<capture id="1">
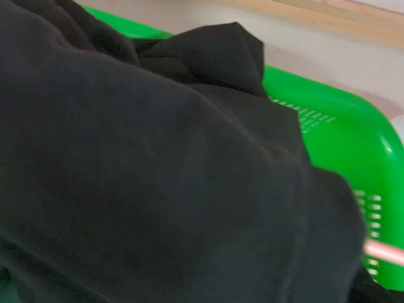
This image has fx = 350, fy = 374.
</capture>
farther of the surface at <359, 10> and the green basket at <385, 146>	The surface at <359, 10>.
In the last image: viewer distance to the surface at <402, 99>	53.7 cm.
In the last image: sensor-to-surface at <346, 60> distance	49.7 cm.
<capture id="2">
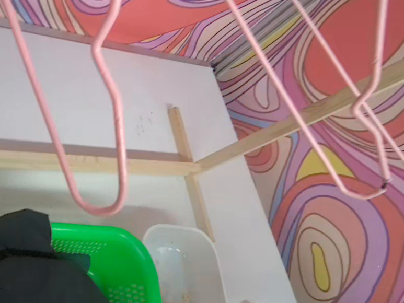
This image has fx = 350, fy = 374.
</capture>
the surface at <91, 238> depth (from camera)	43.1 cm.
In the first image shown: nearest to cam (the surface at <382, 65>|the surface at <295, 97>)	The surface at <295, 97>.
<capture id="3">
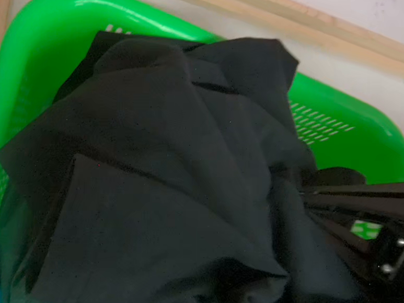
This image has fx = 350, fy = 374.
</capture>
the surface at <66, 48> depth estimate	24.0 cm.
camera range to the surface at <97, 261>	16.1 cm.
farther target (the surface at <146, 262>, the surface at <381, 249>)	The surface at <381, 249>.
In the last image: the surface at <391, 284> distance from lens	26.1 cm.
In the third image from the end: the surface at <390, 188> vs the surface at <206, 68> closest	The surface at <206, 68>.
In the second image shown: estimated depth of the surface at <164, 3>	74.6 cm.
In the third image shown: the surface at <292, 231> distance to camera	23.6 cm.
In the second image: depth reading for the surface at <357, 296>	83.6 cm.
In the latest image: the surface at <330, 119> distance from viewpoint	36.3 cm.
